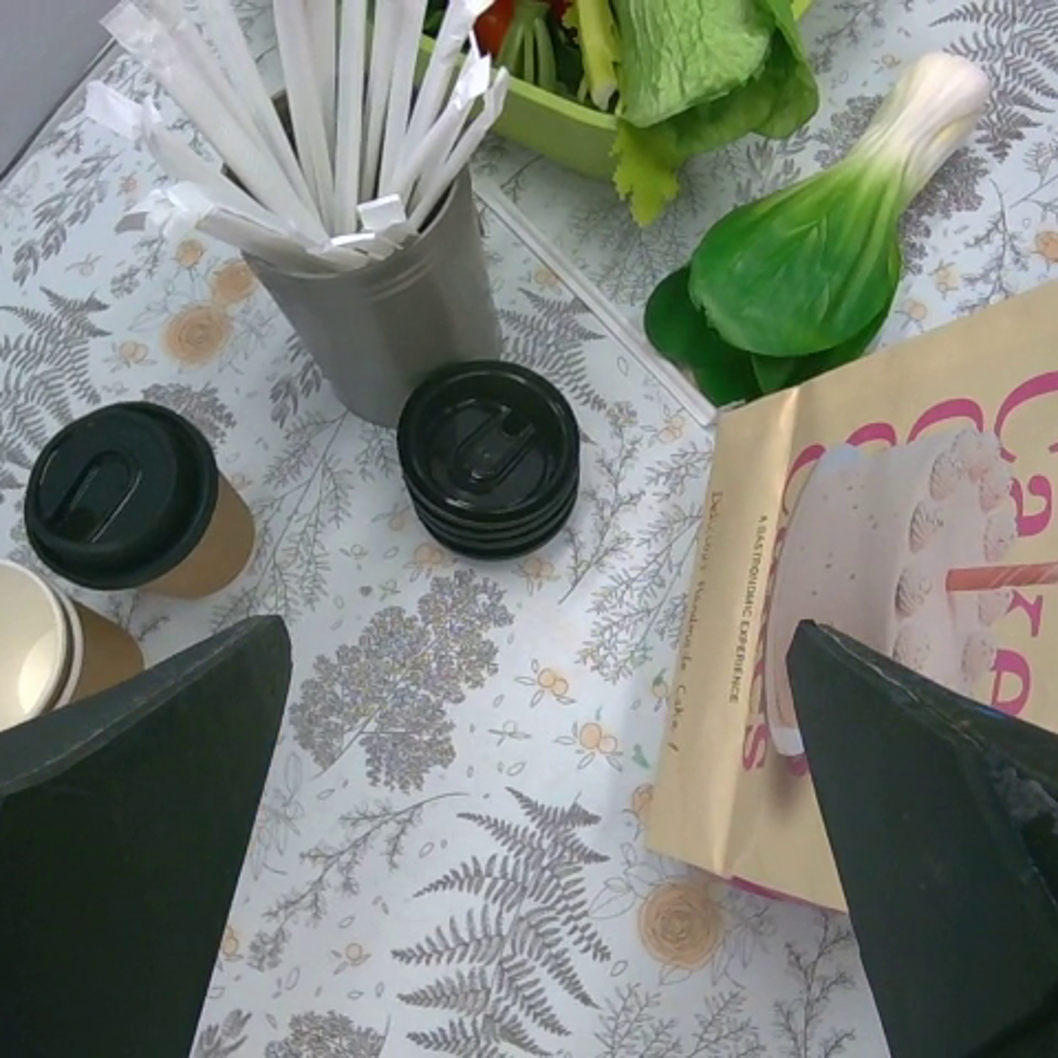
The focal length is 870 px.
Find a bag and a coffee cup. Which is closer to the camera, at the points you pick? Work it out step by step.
Bag: at (1012, 501), depth ≈ 27.0 cm
Coffee cup: at (131, 505), depth ≈ 37.7 cm
Comparison: 27.0 < 37.7
Closer to the camera: bag
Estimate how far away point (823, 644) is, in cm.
13.7
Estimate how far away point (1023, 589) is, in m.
0.257
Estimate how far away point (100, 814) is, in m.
0.088
